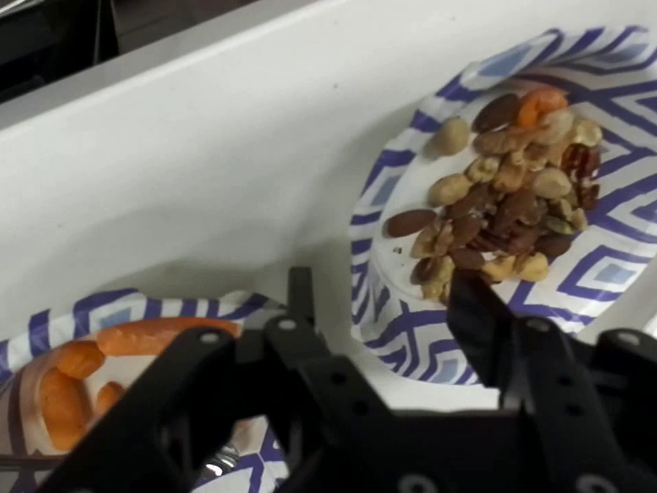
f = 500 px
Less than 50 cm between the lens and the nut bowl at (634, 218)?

yep

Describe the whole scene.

Two patterned paper bowls sit on a white surface, one on the right holding mixed nuts and one at the lower left holding carrots. The dark fingers of a gripper reach in from the bottom of the view. A dark area is visible in the upper left corner.

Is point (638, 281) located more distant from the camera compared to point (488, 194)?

yep

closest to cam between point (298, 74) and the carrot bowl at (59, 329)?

the carrot bowl at (59, 329)

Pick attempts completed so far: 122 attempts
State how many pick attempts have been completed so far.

So far, 122 pick attempts have been completed.

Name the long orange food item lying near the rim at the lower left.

A carrot.

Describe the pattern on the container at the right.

It has a geometric pattern of blue-purple lines and nested diamond shapes on white.

